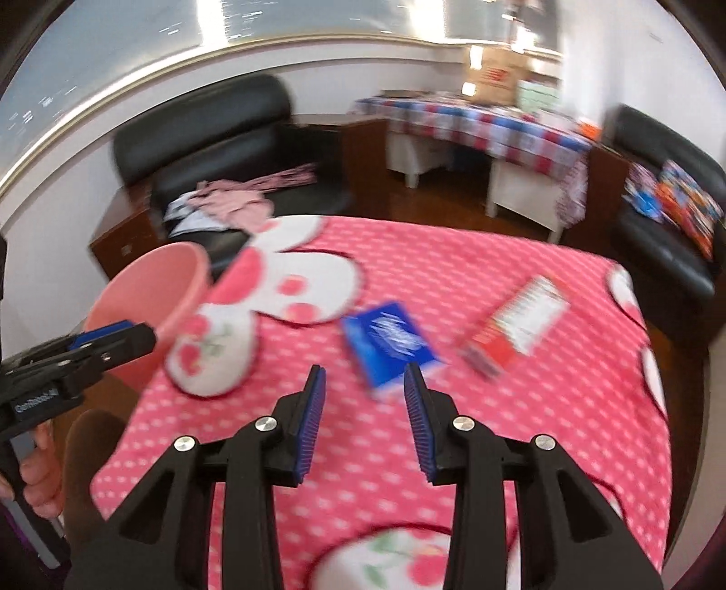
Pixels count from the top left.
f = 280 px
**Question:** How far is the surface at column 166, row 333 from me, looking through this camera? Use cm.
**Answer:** Somewhere near 23.4 cm.

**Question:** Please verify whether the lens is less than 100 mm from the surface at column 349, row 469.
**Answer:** nope

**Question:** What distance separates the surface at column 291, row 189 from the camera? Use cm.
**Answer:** About 79.9 cm.

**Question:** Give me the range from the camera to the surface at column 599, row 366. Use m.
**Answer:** It's 0.192 m away.

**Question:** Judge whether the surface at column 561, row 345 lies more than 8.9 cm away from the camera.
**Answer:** yep

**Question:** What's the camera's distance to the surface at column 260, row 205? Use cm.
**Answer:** I'd say 72.4 cm.

